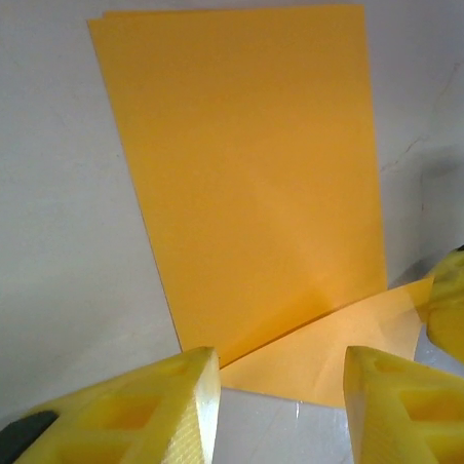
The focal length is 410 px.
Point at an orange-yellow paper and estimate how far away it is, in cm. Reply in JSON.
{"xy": [243, 107], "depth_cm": 12.3}
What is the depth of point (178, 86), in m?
0.11
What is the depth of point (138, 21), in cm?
9.8
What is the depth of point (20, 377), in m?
0.09
